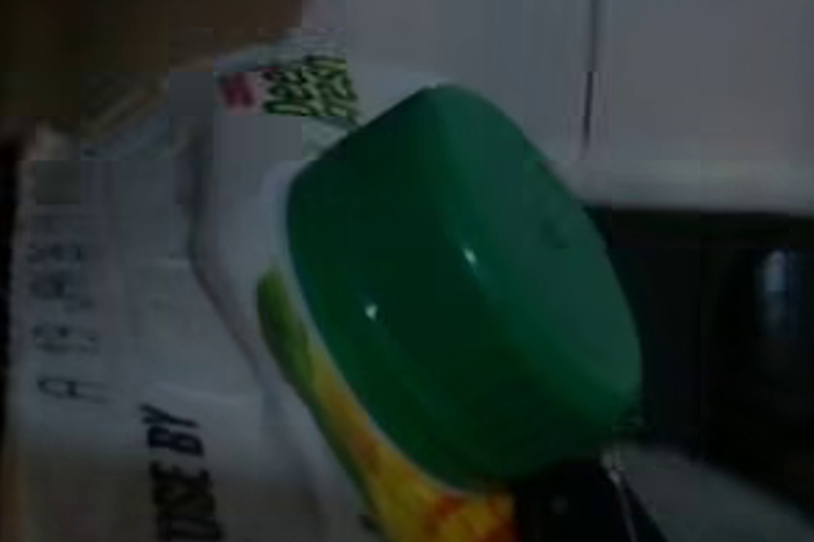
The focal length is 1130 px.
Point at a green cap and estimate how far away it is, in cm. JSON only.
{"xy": [466, 300], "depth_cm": 7.8}
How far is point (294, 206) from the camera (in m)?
0.09
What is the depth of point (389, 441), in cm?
8.1
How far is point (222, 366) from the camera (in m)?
0.08
